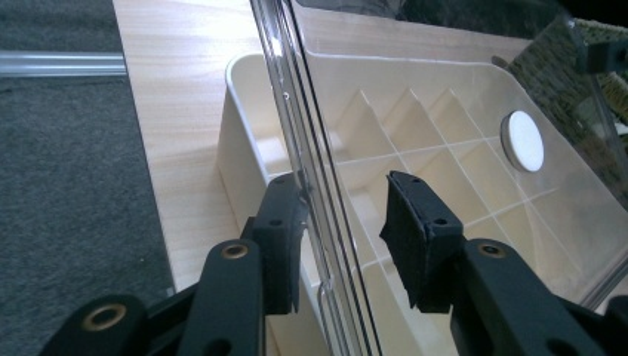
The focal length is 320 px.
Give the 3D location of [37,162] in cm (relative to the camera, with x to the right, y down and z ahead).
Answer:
(-66.7, -3.8, 76.7)

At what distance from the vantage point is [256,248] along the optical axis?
2.81 inches

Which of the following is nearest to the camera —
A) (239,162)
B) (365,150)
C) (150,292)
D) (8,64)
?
(239,162)

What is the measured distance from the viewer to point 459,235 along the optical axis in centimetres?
7.4

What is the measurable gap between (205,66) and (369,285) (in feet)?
0.713

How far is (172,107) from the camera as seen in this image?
9.29 inches

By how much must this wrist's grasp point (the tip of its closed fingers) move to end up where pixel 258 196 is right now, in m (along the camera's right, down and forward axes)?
(-0.037, 0.002, 0.044)

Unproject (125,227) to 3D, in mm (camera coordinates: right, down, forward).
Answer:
(-460, 120, 774)

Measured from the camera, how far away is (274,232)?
0.075m

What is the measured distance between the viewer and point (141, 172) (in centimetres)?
85.5

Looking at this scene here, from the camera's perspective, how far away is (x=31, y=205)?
0.721 m

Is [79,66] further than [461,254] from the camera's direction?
Yes

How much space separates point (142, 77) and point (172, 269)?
0.484 feet

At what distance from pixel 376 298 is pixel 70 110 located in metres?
1.006

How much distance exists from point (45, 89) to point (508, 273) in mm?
1137

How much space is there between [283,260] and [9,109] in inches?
42.09

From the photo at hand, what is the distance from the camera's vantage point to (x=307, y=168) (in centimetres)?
9.1

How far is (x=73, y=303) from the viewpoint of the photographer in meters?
0.666

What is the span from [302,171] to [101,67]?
1.104m

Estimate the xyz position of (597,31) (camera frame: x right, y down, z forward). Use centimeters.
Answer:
(35.6, -18.4, 40.2)

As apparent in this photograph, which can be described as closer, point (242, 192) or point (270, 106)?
point (242, 192)

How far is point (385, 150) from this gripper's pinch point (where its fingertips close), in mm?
134

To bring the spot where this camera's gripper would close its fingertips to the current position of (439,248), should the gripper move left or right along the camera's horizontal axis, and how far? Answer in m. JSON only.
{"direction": "right", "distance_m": 0.019}

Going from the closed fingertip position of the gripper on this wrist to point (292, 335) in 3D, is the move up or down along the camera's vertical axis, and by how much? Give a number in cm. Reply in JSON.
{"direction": "down", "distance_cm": 6.8}

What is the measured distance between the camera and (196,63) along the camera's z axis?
0.268 metres

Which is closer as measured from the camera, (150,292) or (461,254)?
(461,254)

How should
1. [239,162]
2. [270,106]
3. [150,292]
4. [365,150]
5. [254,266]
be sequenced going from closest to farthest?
[254,266] < [239,162] < [270,106] < [365,150] < [150,292]
